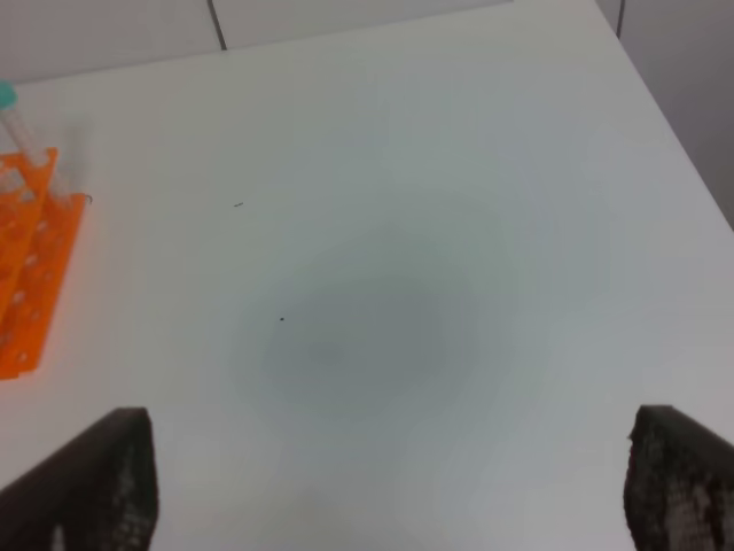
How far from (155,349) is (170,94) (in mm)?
295

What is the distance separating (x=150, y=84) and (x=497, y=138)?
340mm

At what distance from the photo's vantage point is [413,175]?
543 millimetres

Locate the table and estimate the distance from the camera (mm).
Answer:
[380,229], 510 mm

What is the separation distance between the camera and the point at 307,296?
1.566ft

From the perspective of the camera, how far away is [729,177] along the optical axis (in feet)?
2.97

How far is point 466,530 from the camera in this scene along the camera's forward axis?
1.192 feet

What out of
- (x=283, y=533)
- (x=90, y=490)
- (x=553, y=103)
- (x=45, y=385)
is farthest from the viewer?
(x=553, y=103)

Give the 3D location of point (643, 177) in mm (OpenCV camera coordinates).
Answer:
(204, -75, 510)

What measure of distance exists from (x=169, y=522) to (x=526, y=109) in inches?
16.29

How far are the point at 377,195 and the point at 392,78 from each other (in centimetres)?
15.2

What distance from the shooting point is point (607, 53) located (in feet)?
2.01

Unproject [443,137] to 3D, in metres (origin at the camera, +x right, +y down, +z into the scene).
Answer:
(0.064, -0.117, 0.568)

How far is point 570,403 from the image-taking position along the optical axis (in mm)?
402

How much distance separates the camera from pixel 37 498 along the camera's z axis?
8.5 cm

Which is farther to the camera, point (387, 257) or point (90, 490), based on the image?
point (387, 257)

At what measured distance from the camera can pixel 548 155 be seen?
0.54 meters

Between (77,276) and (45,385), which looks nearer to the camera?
(45,385)
